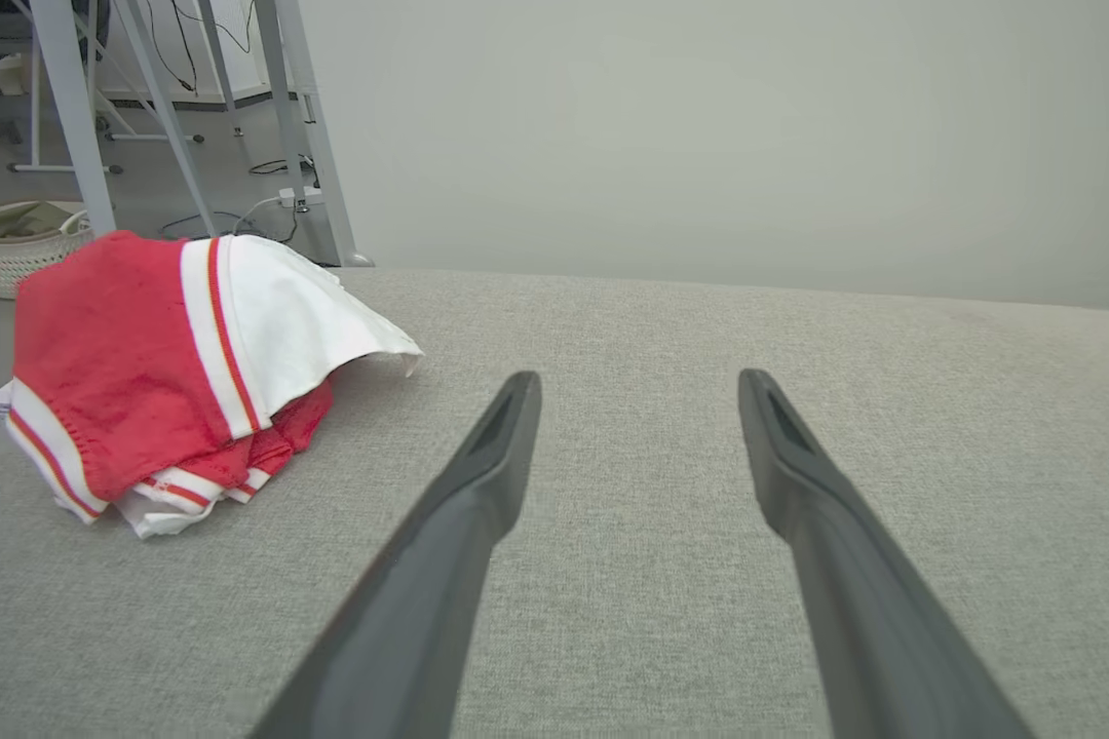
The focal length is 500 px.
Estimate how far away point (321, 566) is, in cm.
21.2
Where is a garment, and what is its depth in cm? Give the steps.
Location: (181, 335)
Endpoints: (97, 240), (269, 466)
Size in pixels = √((269 − 97)² + (466 − 240)²) = 284 px
Actual size ≈ 12.7 cm
Depth = focal length × actual size ÷ size in pixels = 500 × 12.7 ÷ 284 = 22.4 cm
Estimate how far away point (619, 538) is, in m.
0.231
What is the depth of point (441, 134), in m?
0.611
